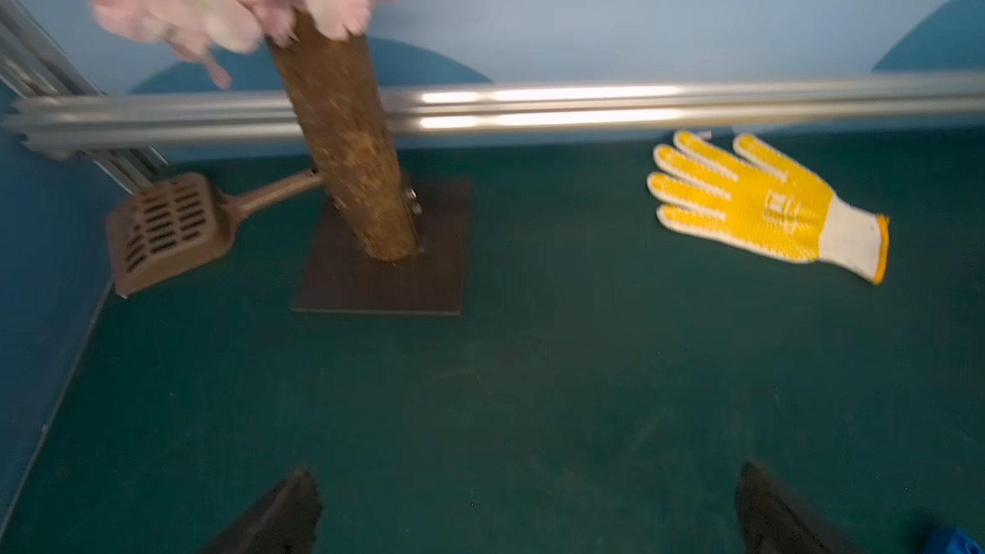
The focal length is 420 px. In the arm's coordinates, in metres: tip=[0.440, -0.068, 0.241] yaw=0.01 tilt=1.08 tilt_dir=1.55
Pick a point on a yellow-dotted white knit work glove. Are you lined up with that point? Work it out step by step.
Yellow-dotted white knit work glove: pixel (755, 201)
Going straight down, the gripper lands at: (516, 502)
Offset right in the image ≈ 0.227 m
Offset up in the image ≈ 0.225 m
Image right, in the arm's axes = (cos(yaw), sin(yaw)) = (cos(0.01), sin(0.01)) = (1.000, 0.010)
Image up, in the arm's axes = (-sin(yaw), cos(yaw)) = (-0.010, 1.000)
Move = offset right × image right + offset up × image up = 0.227 × (1.000, 0.010) + 0.225 × (-0.010, 1.000) = (0.225, 0.227) m
Target = tip + move = (0.440, -0.068) + (0.225, 0.227) = (0.665, 0.159) m
Length of the move = √(0.225² + 0.227²) = 0.320 m
Lined up (within 0.02 m)? 0.320 ≥ 0.02, so no
